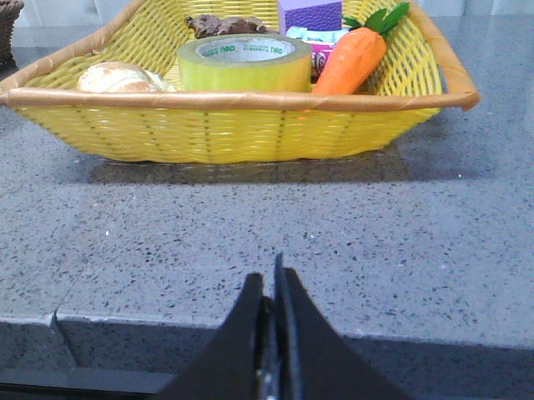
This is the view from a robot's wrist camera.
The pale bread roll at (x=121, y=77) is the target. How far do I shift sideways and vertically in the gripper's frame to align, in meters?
The in-plane displacement from the gripper axis to the pale bread roll at (x=121, y=77) amounts to 0.103 m left and 0.044 m up.
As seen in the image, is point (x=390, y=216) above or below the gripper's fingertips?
In the image, point (x=390, y=216) is above the gripper's fingertips.
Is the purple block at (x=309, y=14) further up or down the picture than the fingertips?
The purple block at (x=309, y=14) is further up in the picture.
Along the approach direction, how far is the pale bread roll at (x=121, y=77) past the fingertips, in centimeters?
Approx. 19.5 cm.
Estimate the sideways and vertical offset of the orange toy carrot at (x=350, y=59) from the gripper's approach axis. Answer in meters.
The gripper should go 0.062 m right and 0.054 m up.
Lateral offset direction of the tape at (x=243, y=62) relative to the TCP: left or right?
Left!
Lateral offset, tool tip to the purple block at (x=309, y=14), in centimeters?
For the purple block at (x=309, y=14): 4.0 cm right.
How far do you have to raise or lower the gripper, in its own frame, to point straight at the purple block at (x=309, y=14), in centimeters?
The up/down move of the end effector in its own frame that lines it up with the purple block at (x=309, y=14) is 9.1 cm up.
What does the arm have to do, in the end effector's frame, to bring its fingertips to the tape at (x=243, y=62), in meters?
In the end effector's own frame, reaching the tape at (x=243, y=62) takes a move of 0.020 m left, 0.053 m up and 0.215 m forward.
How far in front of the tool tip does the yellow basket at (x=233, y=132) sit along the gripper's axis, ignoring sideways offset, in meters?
0.154 m more.
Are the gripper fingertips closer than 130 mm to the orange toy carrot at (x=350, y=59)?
No.
